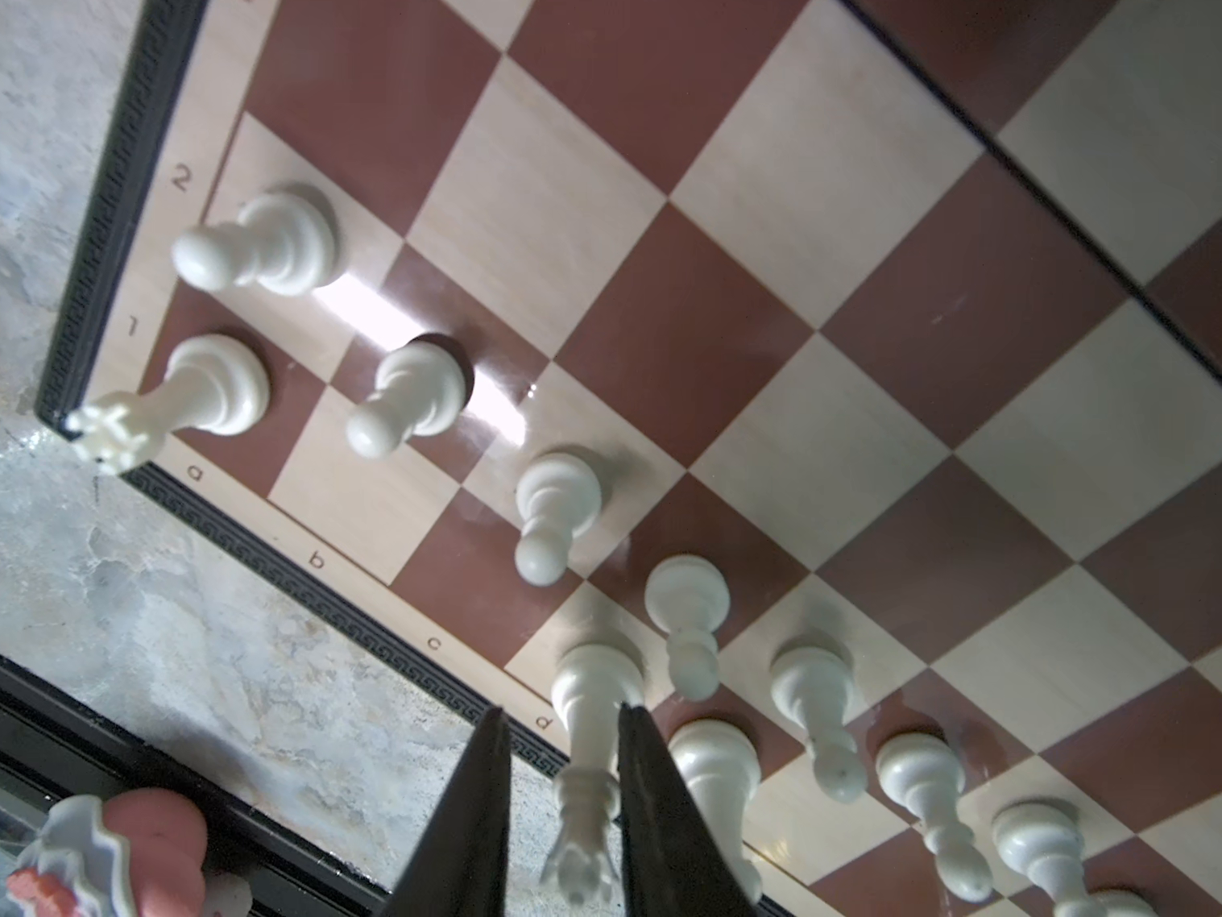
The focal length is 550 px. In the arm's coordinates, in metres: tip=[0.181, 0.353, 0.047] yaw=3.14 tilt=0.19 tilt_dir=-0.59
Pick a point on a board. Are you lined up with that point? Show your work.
Board: pixel (779, 274)
Where the gripper would land: (571, 643)
Error right in the picture ≈ 0.032 m
Error up in the picture ≈ 0.071 m
Picture right, in the arm's axes = (cos(yaw), sin(yaw)) = (cos(3.14), sin(3.14)) = (-1.000, 0.002)
Picture up, in the arm's axes = (-sin(yaw), cos(yaw)) = (-0.002, -1.000)
Move = error right · picture right + error up · picture up = 0.032 · (-1.000, 0.002) + 0.071 · (-0.002, -1.000) = (-0.032, -0.071) m
New position = tip + move = (0.181, 0.353) + (-0.032, -0.071) = (0.149, 0.282) m
Distance to move = √((-0.032)² + (-0.071)²) = 0.078 m
Lined up (within 0.02 m)? 0.078 ≥ 0.02, so no
